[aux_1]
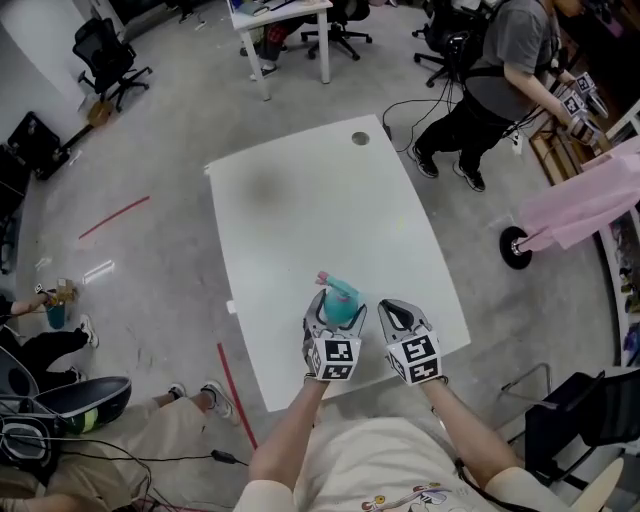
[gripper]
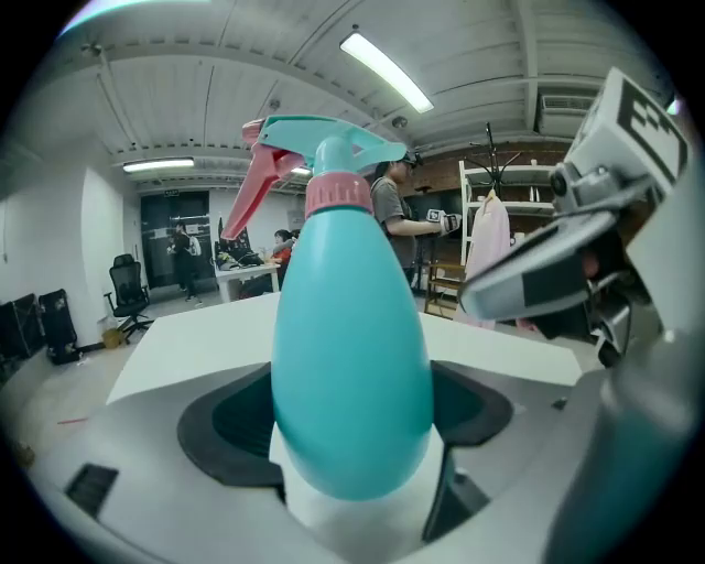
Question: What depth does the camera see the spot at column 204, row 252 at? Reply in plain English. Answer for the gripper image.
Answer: 362 cm from the camera.

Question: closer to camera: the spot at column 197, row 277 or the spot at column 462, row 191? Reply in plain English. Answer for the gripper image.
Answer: I'd say the spot at column 462, row 191.

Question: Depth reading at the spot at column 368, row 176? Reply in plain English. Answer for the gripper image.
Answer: Its depth is about 356 cm.

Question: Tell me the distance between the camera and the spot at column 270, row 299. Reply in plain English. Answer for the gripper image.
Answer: Somewhere near 54 cm.

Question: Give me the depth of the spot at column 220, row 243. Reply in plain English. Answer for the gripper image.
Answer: Roughly 156 cm.

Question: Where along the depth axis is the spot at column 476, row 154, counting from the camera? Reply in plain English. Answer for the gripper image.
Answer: That's 188 cm.

